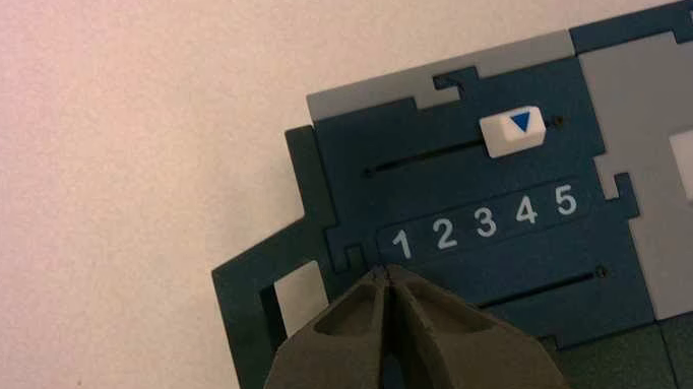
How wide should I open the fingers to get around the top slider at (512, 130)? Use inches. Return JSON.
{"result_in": 0.8}
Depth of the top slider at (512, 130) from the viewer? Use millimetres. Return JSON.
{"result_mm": 141}
